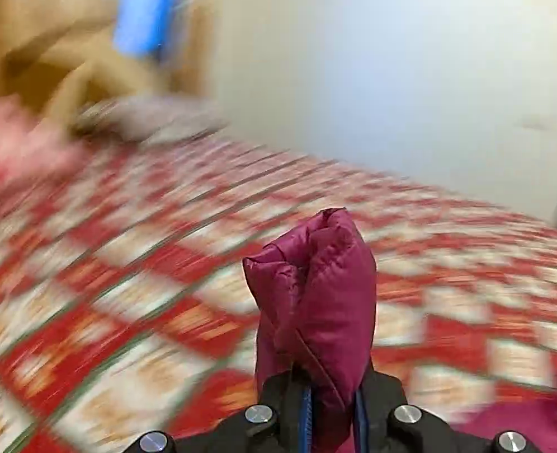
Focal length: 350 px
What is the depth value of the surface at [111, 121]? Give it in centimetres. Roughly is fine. 113 cm
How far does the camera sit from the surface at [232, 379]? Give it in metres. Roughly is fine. 0.31 m
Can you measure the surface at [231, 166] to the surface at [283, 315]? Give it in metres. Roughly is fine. 1.02 m
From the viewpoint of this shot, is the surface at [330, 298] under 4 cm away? no
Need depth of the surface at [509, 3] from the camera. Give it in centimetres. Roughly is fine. 145 cm
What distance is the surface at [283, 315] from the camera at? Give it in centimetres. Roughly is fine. 9 cm
